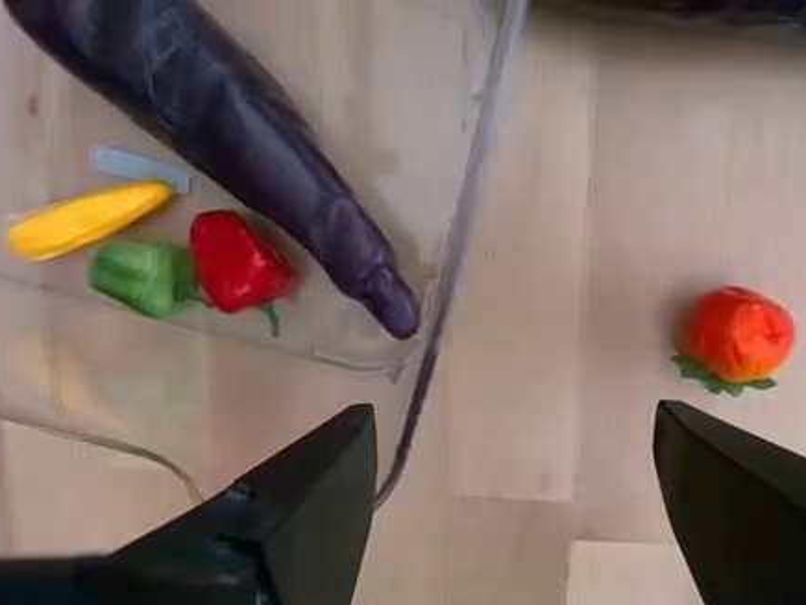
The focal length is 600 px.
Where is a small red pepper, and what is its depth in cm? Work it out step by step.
Position in the image: (239, 263)
Edge pixels: (215, 212), (262, 306)
Size in pixels = √((262 − 215)² + (306 − 212)²) = 105 px
True size ≈ 3.6 cm
Depth = focal length × true size / size in pixels = 600 × 3.6 / 105 = 20.6 cm
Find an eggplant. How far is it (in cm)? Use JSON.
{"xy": [222, 121], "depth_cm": 18.4}
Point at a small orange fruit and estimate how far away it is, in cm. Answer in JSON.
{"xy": [736, 333], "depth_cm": 18.6}
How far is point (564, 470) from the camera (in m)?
0.230
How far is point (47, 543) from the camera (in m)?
0.263
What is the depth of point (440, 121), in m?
0.214
